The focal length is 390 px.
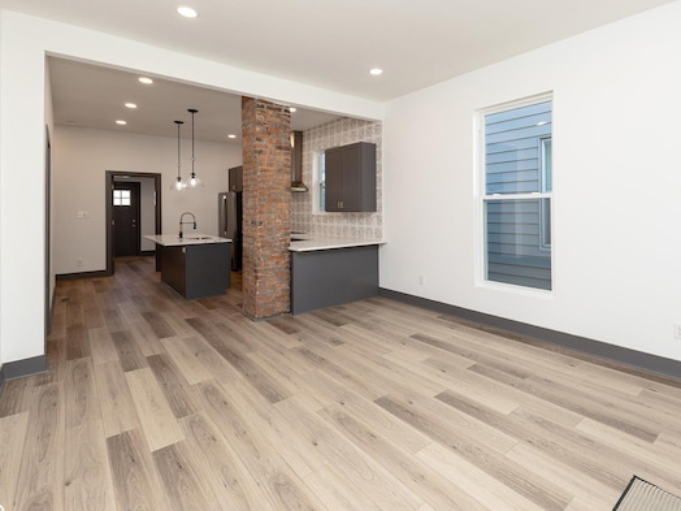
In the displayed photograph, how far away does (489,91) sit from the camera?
3.99 m

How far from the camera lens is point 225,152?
908cm

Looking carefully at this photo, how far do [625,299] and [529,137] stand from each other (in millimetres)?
1785

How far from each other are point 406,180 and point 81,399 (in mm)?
4013

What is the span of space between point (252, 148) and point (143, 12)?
170 cm

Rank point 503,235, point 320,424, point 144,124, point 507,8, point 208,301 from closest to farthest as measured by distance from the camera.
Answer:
point 320,424 → point 507,8 → point 503,235 → point 208,301 → point 144,124

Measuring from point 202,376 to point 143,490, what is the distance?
1276mm

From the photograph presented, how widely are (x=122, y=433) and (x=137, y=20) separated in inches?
119

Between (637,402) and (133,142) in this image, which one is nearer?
(637,402)

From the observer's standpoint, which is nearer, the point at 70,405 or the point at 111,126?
the point at 70,405

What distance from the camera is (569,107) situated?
11.0 feet

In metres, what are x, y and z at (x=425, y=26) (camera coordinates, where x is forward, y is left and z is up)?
(3.19, -0.70, 1.87)

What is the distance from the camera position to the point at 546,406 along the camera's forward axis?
2.43 metres

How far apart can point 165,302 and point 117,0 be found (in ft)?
12.1

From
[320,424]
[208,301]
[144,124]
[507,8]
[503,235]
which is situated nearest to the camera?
[320,424]

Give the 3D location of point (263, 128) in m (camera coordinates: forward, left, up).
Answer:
(4.59, 0.87, 1.46)

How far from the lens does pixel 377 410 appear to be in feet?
8.08

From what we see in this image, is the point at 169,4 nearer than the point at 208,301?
Yes

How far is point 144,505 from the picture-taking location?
170 centimetres

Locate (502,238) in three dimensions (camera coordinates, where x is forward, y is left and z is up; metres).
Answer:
(4.15, -1.77, 0.18)

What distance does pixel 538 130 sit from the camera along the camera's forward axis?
3.73 m

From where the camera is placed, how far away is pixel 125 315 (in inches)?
192

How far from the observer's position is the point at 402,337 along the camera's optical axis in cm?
386
